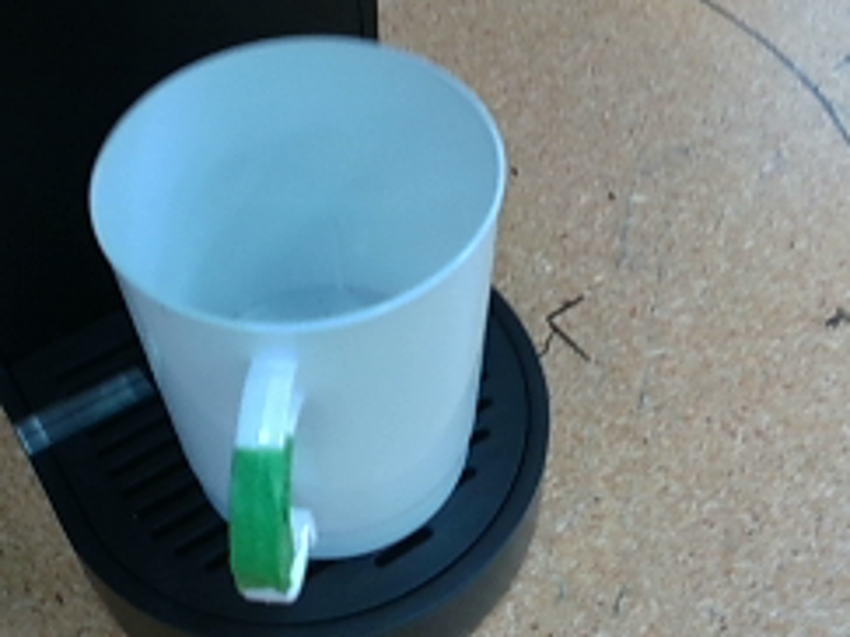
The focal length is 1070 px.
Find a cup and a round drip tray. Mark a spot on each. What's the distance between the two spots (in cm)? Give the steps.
Cup: at (299, 194), depth ~ 23.7 cm
Round drip tray: at (383, 614), depth ~ 21.7 cm
Gap in the image plane ~ 8.8 cm
Depth gap = 23.7 - 21.7 = 2.0 cm
Total distance = sqrt(gap in the image plane**2 + depth gap**2) = sqrt(8.8**2 + 2.0**2) = 9.0 cm
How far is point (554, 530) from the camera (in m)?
0.26
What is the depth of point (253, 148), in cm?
22.6
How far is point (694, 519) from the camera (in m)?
0.26
